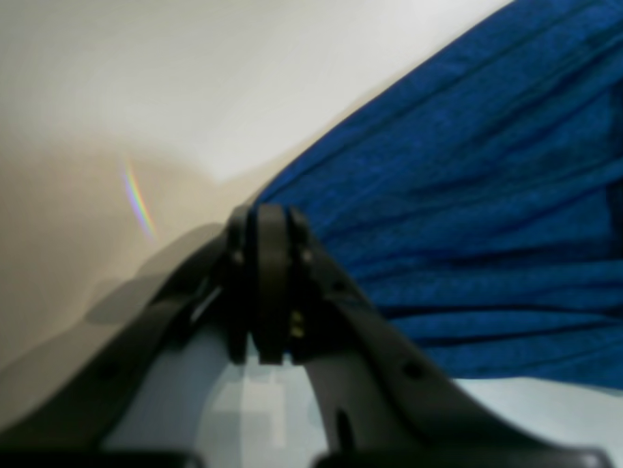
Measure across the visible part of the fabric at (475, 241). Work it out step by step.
Real size: about 14.8 cm
Endpoints: (475, 28), (475, 377)
Size in the image = 377 - 28 = 349 px
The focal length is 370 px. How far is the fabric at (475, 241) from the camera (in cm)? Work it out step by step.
Distance from the camera = focal length * real size / size in the image = 370 * 14.8 / 349 = 15.7 cm
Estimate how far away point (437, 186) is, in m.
0.150
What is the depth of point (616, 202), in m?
0.163
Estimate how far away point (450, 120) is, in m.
0.153
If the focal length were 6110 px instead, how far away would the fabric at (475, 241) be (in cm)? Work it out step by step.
Distance from the camera = focal length * real size / size in the image = 6110 * 14.8 / 349 = 259.1 cm
